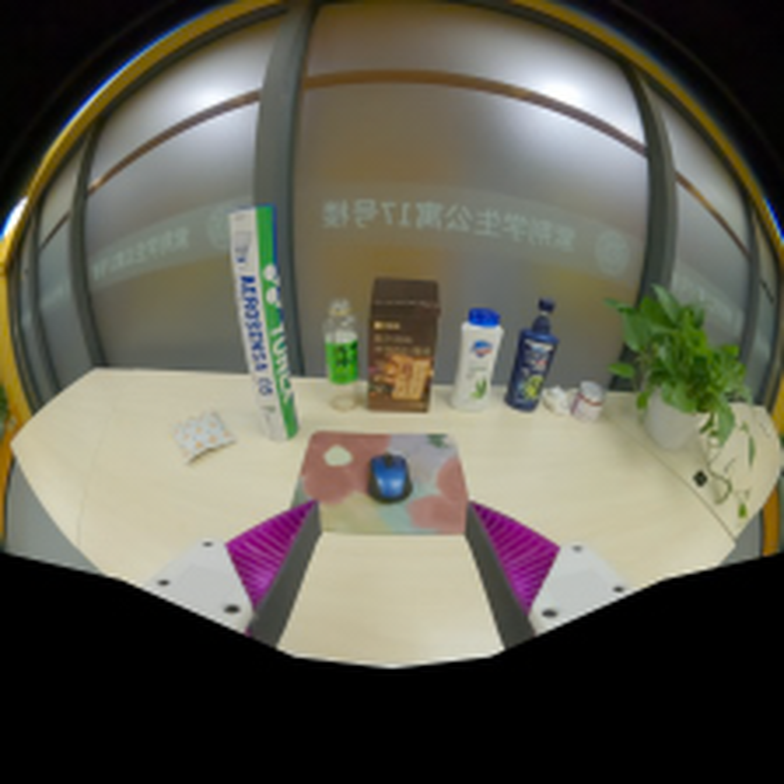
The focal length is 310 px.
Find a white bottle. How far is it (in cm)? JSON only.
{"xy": [484, 334], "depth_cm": 51.9}
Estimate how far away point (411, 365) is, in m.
0.543
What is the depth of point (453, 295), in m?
0.687
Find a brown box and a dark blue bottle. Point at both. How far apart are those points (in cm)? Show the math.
Brown box: pixel (404, 313), depth ≈ 49.0 cm
Dark blue bottle: pixel (537, 348), depth ≈ 53.2 cm
Difference in the image plane ≈ 25.9 cm
Depth difference = 53.2 - 49.0 = 4.2 cm
Total distance = sqrt(difference in the image plane^2 + depth difference^2) = sqrt(25.9^2 + 4.2^2) = 26.2 cm
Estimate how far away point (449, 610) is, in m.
0.280
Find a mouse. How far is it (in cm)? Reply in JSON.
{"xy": [390, 481], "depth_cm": 40.9}
